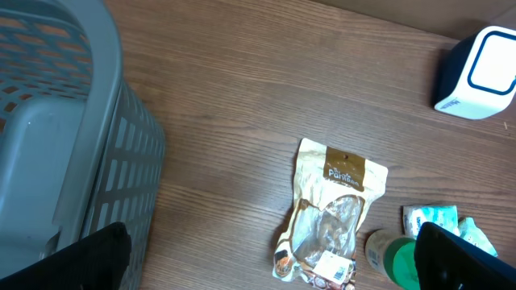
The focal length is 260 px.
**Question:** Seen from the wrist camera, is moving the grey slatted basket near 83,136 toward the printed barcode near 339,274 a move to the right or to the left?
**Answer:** right

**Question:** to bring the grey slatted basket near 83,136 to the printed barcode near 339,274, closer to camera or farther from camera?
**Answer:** farther

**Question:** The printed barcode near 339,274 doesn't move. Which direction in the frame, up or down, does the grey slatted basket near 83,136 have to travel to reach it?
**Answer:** down

